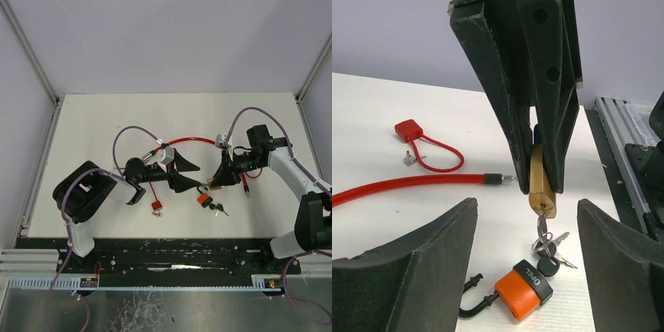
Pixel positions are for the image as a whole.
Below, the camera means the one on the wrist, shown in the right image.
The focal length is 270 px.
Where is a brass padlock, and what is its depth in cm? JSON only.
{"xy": [541, 185], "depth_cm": 17.1}
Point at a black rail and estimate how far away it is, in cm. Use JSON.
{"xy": [608, 159], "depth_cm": 51.3}
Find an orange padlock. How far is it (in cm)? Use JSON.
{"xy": [523, 289], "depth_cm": 25.9}
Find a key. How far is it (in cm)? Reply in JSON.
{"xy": [543, 224], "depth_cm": 18.2}
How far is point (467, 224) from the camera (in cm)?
13.2
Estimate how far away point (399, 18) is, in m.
0.56
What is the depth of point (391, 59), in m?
0.61
